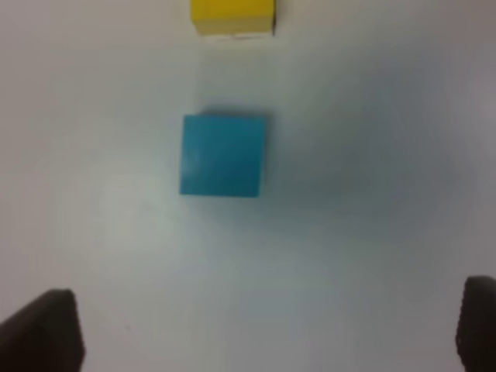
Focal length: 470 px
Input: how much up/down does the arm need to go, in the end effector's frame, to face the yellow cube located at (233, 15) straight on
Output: Roughly 2.4 in up.
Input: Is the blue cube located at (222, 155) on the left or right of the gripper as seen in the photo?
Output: I'd say left.
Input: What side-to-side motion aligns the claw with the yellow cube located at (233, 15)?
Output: Roughly 0.2 in to the left for the yellow cube located at (233, 15).
